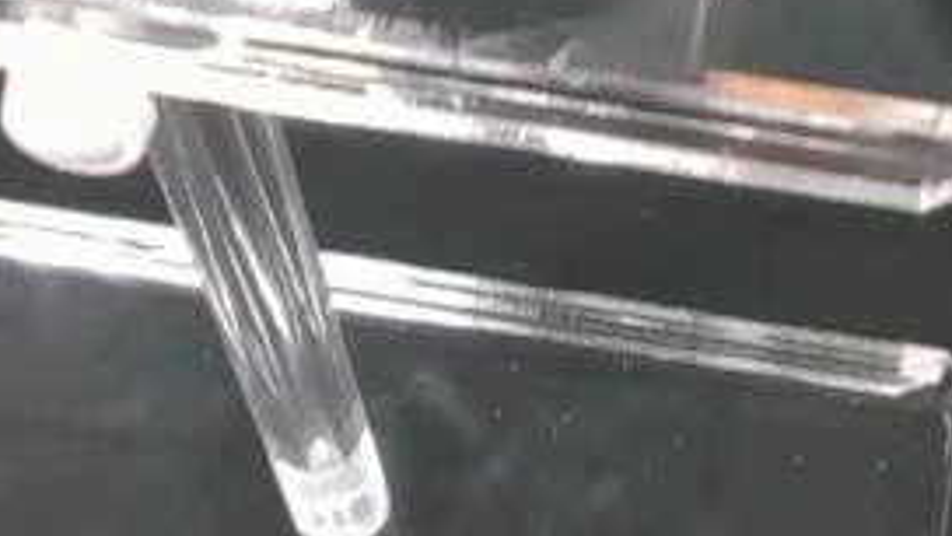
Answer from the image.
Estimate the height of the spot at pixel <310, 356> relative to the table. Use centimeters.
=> The spot at pixel <310, 356> is 6.2 centimetres above the table.
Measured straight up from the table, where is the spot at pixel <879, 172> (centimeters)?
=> Relative to the table, the height of the spot at pixel <879, 172> is 18.0 centimetres.
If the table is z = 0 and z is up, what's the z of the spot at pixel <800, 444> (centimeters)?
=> The spot at pixel <800, 444> is 0.0 centimetres above the table.
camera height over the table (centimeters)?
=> The camera is 32.9 centimetres above the table.
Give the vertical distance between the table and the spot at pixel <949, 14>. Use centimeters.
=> Measured up from the table, the spot at pixel <949, 14> is at 18.4 centimetres.
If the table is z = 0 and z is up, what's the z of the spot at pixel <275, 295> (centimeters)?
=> Relative to the table, the height of the spot at pixel <275, 295> is 8.0 centimetres.
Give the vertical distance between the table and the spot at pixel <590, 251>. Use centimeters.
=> The spot at pixel <590, 251> is 0.0 centimetres above the table.
